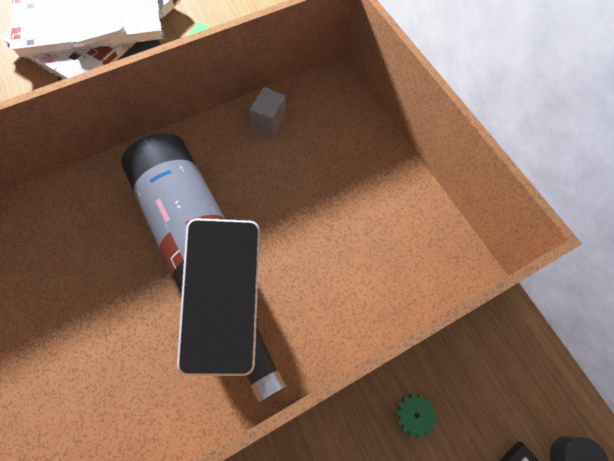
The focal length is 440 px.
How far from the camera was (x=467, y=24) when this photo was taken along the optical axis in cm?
84.4

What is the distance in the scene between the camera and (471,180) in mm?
504

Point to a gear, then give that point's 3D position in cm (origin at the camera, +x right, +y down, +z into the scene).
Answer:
(422, 418), at (11.8, 19.1, 45.1)

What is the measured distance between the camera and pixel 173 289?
497 millimetres

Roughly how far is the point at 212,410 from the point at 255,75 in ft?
1.351

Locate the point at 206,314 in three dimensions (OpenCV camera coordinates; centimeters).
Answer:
(-9.3, 7.8, 41.0)

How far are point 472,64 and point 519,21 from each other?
144mm

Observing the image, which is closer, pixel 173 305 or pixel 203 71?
pixel 173 305

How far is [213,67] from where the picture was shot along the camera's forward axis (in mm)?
538

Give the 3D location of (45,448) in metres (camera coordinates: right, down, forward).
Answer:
(-0.253, 0.210, 0.429)

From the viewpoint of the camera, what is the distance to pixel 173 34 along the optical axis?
25.61 inches

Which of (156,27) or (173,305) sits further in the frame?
(156,27)

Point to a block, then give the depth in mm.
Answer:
(268, 111), 550 mm

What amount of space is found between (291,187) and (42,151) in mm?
292

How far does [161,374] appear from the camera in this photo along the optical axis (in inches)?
18.13

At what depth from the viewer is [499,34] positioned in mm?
786

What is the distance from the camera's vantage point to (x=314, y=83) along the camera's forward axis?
62.3 centimetres

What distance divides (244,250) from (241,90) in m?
0.271

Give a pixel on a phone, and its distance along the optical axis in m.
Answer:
[219,298], 0.414 m
